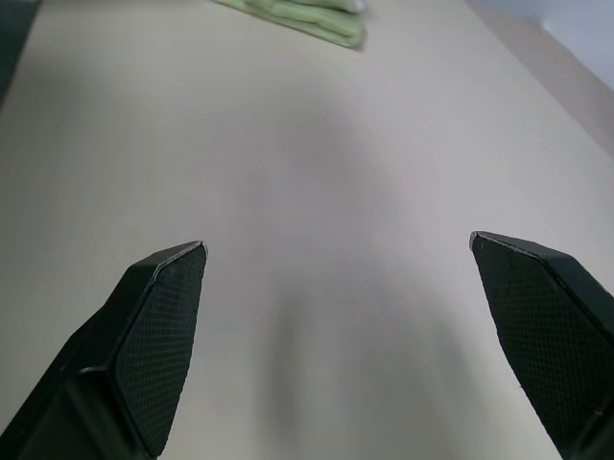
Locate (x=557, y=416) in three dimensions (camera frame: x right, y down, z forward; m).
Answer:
(0.046, 0.034, 0.067)

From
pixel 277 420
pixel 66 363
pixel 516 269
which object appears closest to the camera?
pixel 66 363

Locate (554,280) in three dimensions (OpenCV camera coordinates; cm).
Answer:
(4.6, 0.9, 6.8)

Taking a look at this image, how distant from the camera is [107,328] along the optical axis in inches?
2.39

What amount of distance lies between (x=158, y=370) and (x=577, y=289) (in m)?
0.076

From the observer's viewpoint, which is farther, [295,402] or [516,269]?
[295,402]

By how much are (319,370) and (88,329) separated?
13.3 cm

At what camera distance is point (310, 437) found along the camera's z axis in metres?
0.158

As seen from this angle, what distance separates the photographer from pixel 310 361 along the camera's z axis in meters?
0.179

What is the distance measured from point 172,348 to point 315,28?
0.386m

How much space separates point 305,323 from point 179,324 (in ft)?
0.377

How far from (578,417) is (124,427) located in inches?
2.94

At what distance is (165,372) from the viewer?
0.072m

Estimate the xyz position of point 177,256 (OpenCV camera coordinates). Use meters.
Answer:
(-0.027, 0.006, 0.083)

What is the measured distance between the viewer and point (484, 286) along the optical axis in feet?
0.319

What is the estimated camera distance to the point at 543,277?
0.072 meters

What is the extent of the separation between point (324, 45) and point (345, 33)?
0.027 meters

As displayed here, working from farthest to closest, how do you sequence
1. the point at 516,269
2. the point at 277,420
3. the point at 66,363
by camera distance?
the point at 277,420 → the point at 516,269 → the point at 66,363

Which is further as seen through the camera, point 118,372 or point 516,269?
point 516,269

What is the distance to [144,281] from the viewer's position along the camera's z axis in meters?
0.070

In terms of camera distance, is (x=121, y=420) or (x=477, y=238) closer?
(x=121, y=420)

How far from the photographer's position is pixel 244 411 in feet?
0.505

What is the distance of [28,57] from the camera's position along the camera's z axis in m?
0.263
